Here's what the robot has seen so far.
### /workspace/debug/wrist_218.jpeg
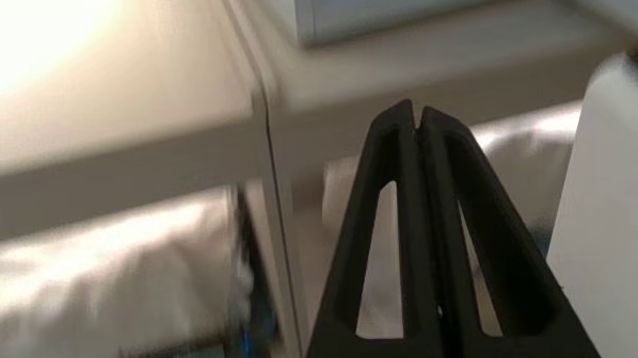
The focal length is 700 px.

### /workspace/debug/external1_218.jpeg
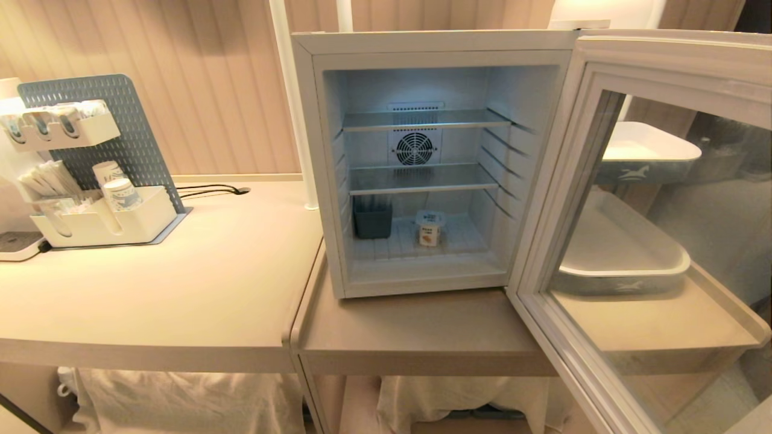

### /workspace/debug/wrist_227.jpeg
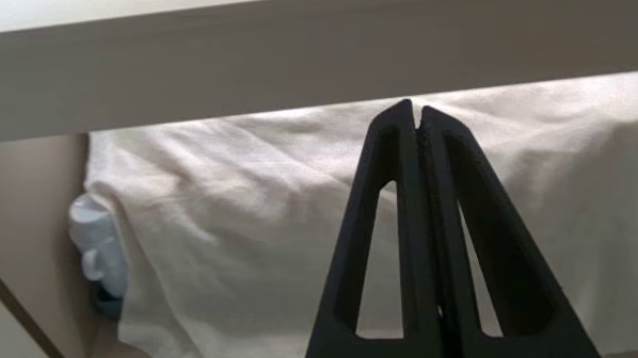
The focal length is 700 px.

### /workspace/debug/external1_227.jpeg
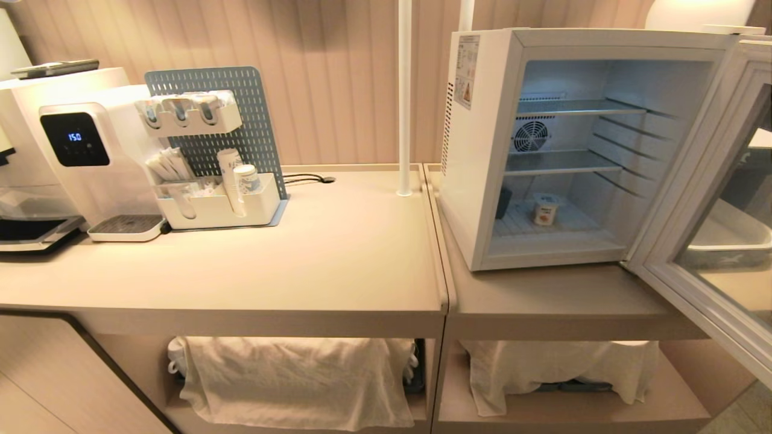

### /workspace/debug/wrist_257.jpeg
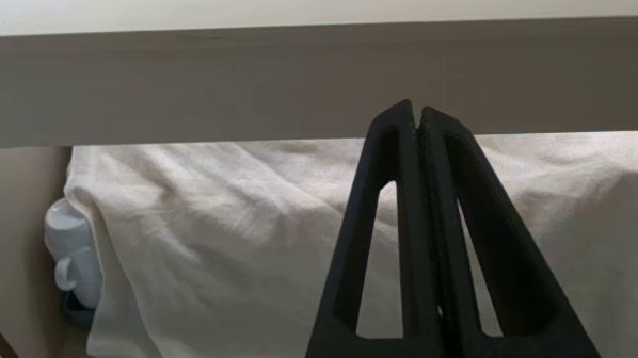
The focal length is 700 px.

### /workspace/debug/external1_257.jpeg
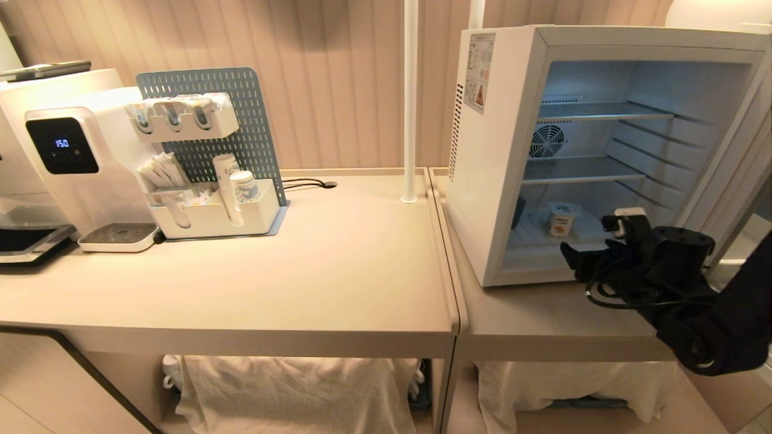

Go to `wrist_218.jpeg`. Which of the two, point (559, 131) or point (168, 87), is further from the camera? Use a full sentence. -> Of point (559, 131) and point (168, 87), the camera is farther from point (559, 131).
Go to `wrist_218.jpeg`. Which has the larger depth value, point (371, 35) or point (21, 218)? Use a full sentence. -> Of the two, point (371, 35) and point (21, 218), the farther is point (371, 35).
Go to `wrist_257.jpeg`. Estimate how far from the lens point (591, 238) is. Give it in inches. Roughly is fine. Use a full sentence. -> From where the picture was taken, point (591, 238) is about 29 inches away.
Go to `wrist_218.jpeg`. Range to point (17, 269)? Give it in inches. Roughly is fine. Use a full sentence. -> Point (17, 269) sits 39 inches from the camera.
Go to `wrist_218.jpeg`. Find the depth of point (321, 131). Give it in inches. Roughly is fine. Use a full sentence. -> The camera's distance to point (321, 131) comes out to 30 inches.
